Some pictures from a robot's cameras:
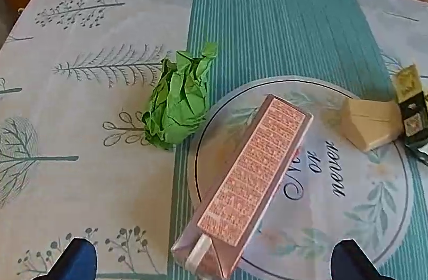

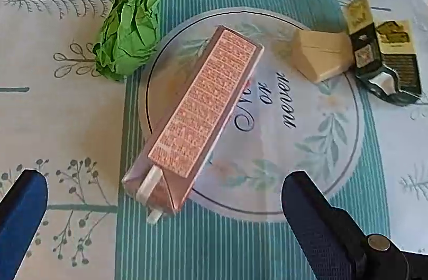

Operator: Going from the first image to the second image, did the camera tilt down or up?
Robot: down
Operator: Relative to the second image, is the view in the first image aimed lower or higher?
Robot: higher
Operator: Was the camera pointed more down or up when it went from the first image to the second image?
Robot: down
